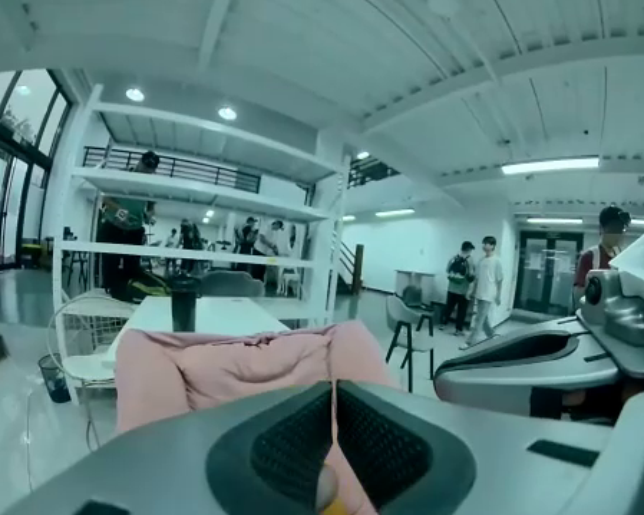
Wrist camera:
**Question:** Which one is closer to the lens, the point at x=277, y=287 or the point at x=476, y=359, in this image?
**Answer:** the point at x=476, y=359

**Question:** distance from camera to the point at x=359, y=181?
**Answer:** 508 centimetres

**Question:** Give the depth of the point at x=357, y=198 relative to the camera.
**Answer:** 549 centimetres

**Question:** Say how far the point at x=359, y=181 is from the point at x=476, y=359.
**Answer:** 537 centimetres

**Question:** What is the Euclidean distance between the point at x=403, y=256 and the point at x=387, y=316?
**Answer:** 362 centimetres

